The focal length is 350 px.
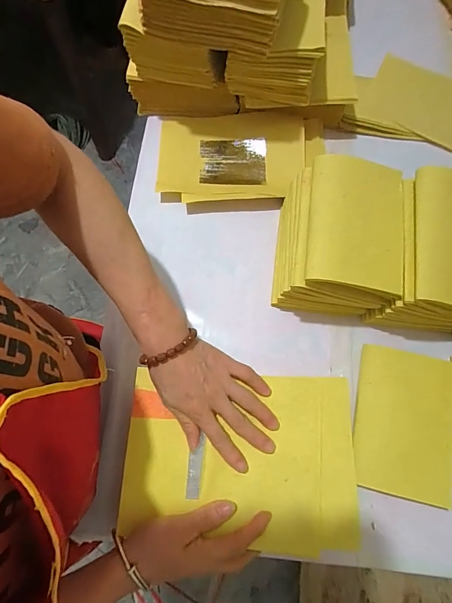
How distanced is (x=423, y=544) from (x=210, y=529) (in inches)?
9.54

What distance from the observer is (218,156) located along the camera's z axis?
0.554m

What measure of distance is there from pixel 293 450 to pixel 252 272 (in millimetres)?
239

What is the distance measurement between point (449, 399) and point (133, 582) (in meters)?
0.382

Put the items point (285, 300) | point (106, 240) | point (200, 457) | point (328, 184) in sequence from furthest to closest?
point (285, 300) → point (328, 184) → point (200, 457) → point (106, 240)

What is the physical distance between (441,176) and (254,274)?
25.5 centimetres

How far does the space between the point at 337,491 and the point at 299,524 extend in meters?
0.048

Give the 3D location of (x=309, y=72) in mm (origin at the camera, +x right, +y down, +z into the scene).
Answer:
(112, -307, 465)

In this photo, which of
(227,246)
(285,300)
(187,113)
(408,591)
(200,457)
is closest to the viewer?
(200,457)

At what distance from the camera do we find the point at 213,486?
0.346 metres

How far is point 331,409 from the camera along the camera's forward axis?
1.209ft

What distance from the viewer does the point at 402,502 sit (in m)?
0.396

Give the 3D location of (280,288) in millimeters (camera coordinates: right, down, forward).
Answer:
(68, -17, 433)

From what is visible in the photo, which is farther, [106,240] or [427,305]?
[427,305]

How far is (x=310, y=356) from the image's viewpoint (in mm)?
447

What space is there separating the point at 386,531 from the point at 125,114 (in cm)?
187.8

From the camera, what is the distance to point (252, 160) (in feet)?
1.806

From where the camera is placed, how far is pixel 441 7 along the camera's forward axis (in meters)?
0.704

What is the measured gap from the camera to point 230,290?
0.486 meters

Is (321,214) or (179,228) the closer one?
(321,214)

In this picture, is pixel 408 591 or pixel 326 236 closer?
pixel 326 236

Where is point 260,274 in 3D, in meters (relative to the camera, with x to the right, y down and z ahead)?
(0.049, -0.039, 0.491)

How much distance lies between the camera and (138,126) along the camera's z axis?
172.3 cm
